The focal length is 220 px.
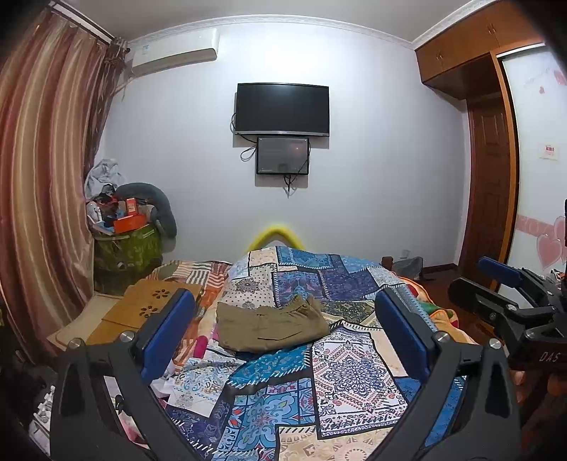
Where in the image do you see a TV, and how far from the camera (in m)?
(282, 109), 1.484 m

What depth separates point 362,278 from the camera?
842mm

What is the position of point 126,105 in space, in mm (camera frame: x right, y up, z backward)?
(-1483, 1148, -1377)

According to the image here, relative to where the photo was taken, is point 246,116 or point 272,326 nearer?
point 272,326

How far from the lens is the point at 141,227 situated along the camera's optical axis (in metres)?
1.34

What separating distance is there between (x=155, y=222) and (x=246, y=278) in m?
1.11

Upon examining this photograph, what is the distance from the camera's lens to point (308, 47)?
141.7 cm

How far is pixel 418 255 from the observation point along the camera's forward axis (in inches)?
77.89

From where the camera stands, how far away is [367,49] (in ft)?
4.74

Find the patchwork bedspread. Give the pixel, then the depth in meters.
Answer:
(347,372), 0.349 meters

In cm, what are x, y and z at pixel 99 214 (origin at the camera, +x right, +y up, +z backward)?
(-146.1, 11.3, -124.0)

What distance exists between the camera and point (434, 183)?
180.6cm

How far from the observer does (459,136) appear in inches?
67.29

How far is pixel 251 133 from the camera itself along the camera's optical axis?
1.51m

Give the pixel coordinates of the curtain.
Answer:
(39, 177)

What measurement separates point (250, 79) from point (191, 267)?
4.895 ft

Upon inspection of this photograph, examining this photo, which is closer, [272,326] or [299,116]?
[272,326]

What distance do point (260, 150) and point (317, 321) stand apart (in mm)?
1329

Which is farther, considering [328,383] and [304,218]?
[304,218]

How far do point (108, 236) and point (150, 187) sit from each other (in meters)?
0.50
